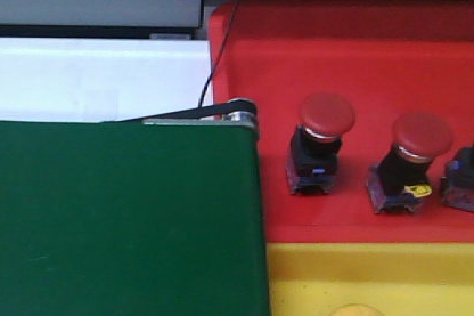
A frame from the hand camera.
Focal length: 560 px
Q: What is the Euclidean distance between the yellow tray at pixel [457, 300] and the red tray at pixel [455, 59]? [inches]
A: 9.8 inches
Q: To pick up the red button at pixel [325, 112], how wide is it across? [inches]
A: 1.4 inches
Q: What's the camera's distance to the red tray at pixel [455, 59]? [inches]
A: 20.4 inches
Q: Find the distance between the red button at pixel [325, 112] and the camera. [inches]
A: 15.0 inches
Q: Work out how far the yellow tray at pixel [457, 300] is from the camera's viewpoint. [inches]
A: 15.3 inches
